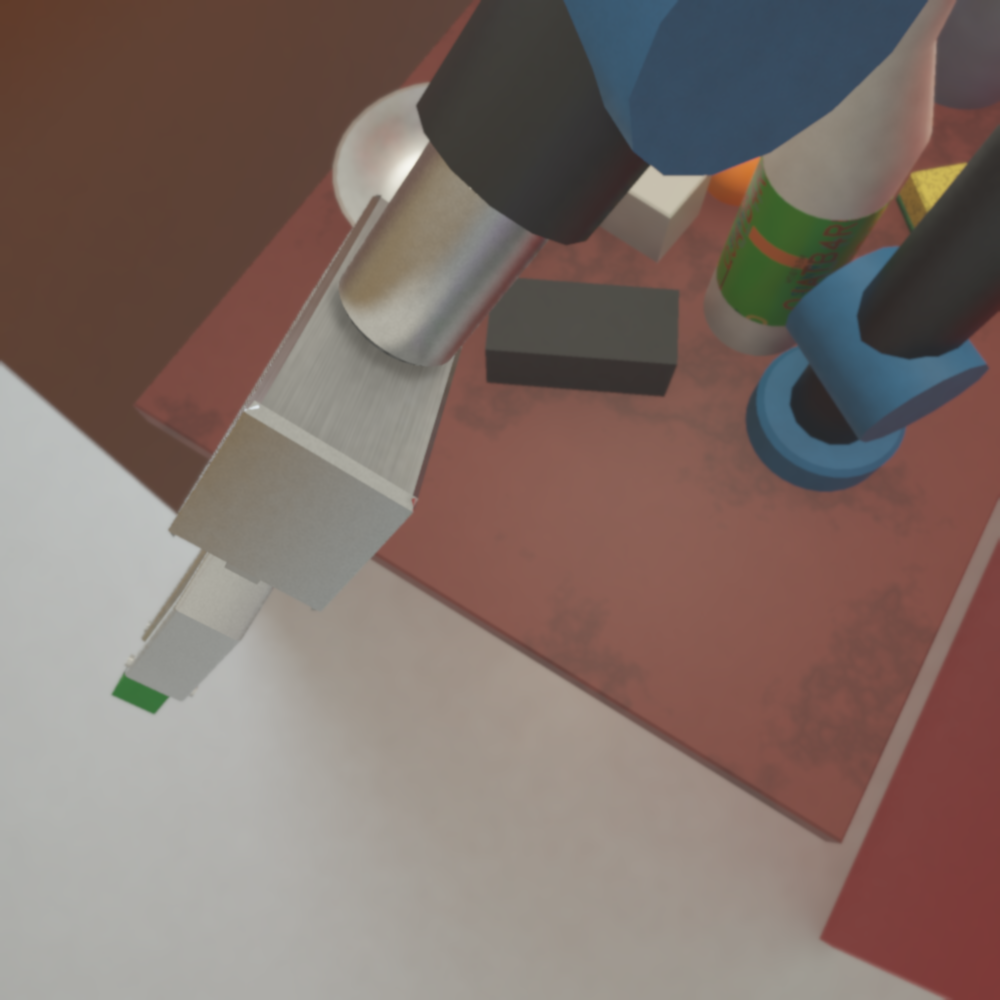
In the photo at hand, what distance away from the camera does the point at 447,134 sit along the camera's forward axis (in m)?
0.203

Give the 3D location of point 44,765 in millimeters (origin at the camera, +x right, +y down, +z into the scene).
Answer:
(-669, 390, 1250)

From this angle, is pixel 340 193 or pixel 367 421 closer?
pixel 367 421

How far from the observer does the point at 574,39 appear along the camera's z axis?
0.595 feet

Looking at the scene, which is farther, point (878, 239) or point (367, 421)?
point (878, 239)

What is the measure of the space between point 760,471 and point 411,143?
1.169 feet

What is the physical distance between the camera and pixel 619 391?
0.589m

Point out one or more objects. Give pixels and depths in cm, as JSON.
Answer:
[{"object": "block", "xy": [584, 337], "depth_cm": 55.3}]

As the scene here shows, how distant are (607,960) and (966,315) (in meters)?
1.048

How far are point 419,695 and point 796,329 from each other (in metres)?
0.933

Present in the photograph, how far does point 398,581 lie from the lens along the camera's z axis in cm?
133.9

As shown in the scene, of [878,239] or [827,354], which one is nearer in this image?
[827,354]

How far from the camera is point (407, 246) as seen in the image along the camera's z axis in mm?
227

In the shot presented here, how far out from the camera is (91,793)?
1.237 metres

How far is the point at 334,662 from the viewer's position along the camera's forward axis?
129.7 cm

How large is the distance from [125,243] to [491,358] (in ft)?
1.436

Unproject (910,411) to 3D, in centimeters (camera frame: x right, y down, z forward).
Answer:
(22.5, -4.8, 46.6)

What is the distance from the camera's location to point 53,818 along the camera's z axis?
4.021 feet
